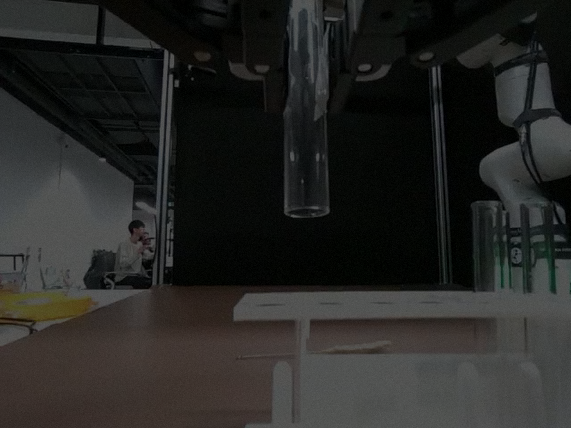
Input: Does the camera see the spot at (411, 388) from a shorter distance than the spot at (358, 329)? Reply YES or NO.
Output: YES.
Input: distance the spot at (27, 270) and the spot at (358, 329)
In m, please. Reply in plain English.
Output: Looks like 0.89 meters.
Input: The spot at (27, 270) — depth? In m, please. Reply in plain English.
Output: Estimated at 0.93 meters.
